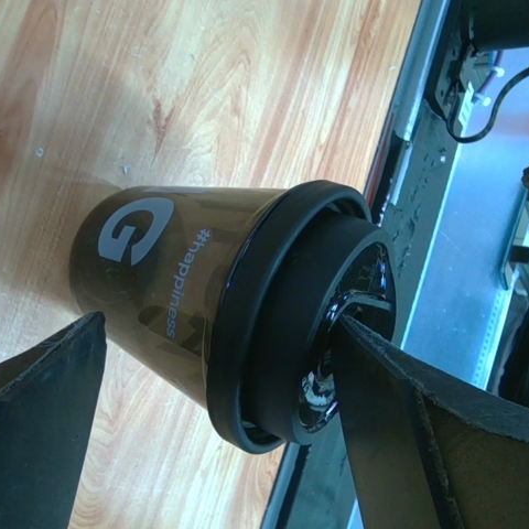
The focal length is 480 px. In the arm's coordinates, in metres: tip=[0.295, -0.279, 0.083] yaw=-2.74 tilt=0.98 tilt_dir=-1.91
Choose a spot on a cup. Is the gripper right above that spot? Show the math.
Cup: at (220, 270)
Where the gripper would land: (216, 327)
Gap right in the image ~ -0.011 m
Gap up in the image ~ 0.022 m
Image right, in the arm's axes = (cos(yaw), sin(yaw)) = (cos(-2.74), sin(-2.74)) = (-0.920, -0.391)
Image up, in the arm's axes = (-sin(yaw), cos(yaw)) = (0.391, -0.920)
Move = gap right * image right + gap up * image up = -0.011 * (-0.920, -0.391) + 0.022 * (0.391, -0.920) = (0.019, -0.016) m
Target = tip + move = (0.295, -0.279) + (0.019, -0.016) = (0.314, -0.295) m
Length of the move = sqrt(0.019**2 + (-0.016)**2) = 0.025 m
Lined up (within 0.02 m)? 0.025 >= 0.02, so no
